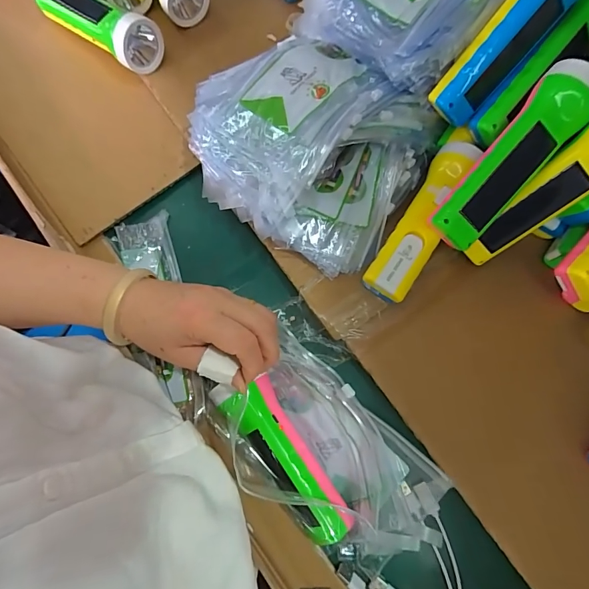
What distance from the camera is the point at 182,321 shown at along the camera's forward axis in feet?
0.930

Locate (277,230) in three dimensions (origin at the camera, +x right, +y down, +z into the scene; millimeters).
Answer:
(-15, -60, 366)

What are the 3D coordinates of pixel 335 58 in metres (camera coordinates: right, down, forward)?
(0.040, -0.227, 0.381)

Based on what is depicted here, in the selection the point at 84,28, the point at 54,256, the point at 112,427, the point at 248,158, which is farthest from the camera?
the point at 84,28

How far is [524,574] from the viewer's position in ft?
1.034

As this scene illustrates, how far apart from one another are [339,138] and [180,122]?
0.270m

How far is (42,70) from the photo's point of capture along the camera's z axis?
1.656 ft

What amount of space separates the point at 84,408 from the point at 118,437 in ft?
0.121

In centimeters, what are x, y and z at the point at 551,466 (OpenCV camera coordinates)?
(23.7, 15.9, 34.6)

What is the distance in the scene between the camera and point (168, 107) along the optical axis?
50.7cm

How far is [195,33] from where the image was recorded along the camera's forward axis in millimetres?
474

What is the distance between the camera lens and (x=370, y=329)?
37.6 centimetres

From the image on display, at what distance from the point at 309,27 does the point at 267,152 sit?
151 mm

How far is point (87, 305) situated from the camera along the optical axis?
30.1 cm

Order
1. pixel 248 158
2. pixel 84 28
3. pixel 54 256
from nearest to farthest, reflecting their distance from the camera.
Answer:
pixel 54 256
pixel 248 158
pixel 84 28

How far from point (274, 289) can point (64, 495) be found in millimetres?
248

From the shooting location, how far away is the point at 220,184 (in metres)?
0.383

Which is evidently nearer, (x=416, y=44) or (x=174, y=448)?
(x=174, y=448)

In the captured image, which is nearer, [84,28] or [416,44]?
[416,44]

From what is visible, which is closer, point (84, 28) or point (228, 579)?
point (228, 579)

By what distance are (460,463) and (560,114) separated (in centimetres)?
30.9

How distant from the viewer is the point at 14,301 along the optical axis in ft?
0.954
